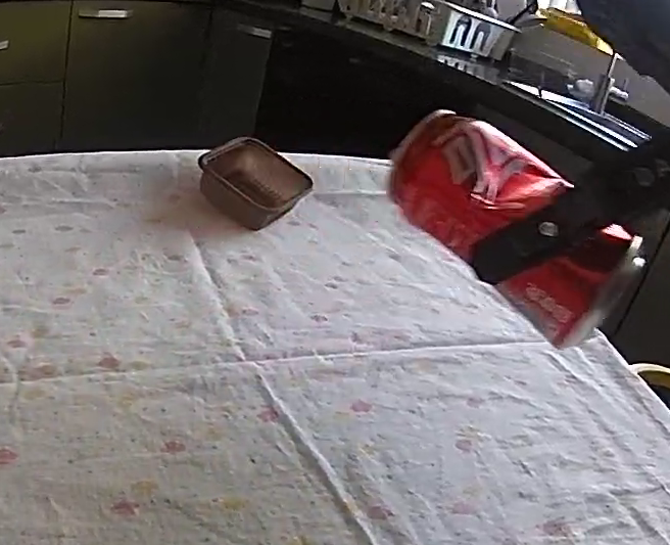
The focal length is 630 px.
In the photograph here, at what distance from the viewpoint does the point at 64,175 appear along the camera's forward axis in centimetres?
40.8

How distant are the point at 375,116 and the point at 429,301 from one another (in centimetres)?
91.5

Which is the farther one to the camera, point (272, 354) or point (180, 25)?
point (180, 25)

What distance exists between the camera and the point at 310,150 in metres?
1.43

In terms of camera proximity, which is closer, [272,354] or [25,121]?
[272,354]

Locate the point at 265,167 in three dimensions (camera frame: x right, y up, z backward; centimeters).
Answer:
(-5.0, 7.9, -46.6)

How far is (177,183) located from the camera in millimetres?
457

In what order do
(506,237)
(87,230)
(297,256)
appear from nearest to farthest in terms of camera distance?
(506,237) → (87,230) → (297,256)

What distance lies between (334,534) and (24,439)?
0.13m

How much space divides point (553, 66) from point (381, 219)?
1.17 m

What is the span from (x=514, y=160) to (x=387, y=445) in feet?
0.46

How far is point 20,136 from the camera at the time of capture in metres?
1.42

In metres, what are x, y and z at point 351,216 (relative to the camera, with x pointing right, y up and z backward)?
(0.014, 0.045, -0.500)

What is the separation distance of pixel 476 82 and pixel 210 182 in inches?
30.77

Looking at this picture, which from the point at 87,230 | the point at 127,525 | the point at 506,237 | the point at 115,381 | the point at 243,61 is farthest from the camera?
the point at 243,61

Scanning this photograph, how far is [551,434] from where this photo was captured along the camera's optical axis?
329 mm

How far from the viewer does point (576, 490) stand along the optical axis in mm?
292

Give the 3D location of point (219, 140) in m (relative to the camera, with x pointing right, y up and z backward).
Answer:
(-0.301, 0.366, -1.677)

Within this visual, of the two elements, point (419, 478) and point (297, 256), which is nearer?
point (419, 478)

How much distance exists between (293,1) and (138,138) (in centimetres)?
58.7

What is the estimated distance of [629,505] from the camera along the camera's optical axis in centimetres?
29.6

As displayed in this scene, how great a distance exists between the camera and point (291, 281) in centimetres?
39.0

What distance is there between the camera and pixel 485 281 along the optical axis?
0.25 metres
